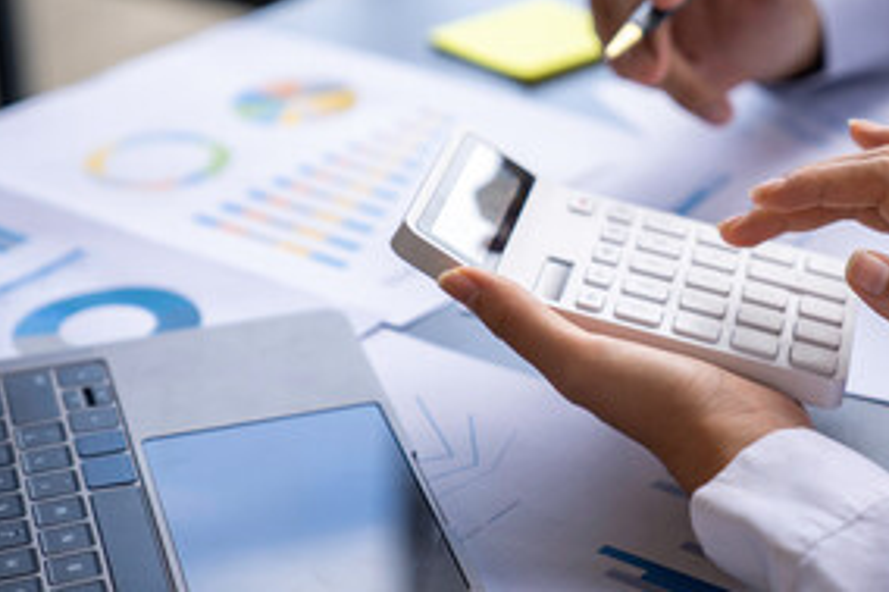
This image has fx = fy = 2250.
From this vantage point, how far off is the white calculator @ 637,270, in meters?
0.841 m
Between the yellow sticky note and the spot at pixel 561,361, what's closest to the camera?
The spot at pixel 561,361
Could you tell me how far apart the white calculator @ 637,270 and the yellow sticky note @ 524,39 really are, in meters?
0.295 m
